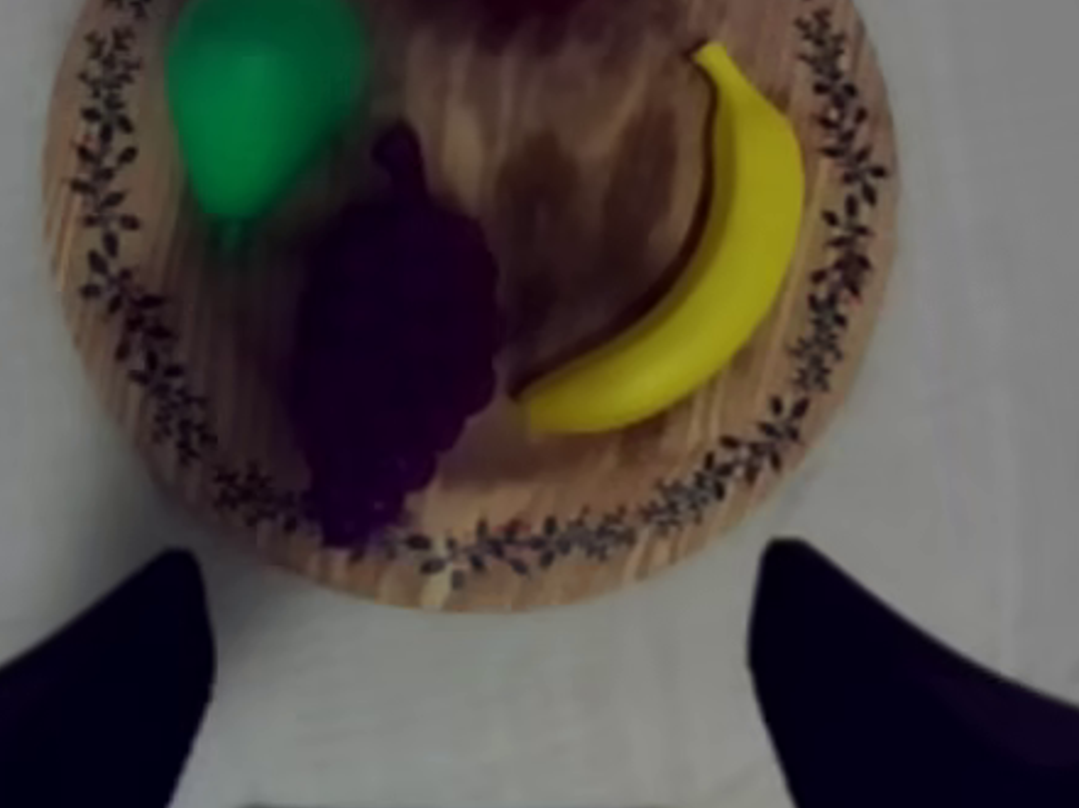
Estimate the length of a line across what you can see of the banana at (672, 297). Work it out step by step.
True size ≈ 12.4 cm
Endpoints: (604, 430), (772, 106)
Apparent size = √((772 - 604)² + (430 - 106)²) = 365 px
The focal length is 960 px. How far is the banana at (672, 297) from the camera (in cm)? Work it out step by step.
Depth = focal length · true size / apparent size = 960 · 12.4 / 365 = 32.6 cm
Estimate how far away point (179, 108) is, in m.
0.26
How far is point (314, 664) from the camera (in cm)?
32.6
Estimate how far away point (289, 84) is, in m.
0.26
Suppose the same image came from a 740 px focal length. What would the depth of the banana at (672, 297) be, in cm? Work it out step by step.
Depth = focal length · true size / apparent size = 740 · 12.4 / 365 = 25.1 cm
